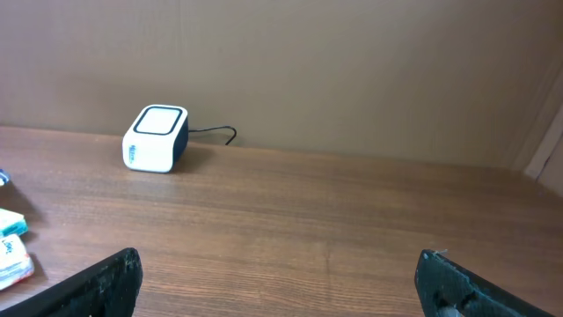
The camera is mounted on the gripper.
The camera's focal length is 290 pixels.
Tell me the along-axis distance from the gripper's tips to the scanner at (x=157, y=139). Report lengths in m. 0.382 m
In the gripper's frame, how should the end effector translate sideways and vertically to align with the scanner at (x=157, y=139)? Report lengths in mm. 210 mm to the left and 103 mm down
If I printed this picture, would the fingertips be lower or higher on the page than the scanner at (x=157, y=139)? lower
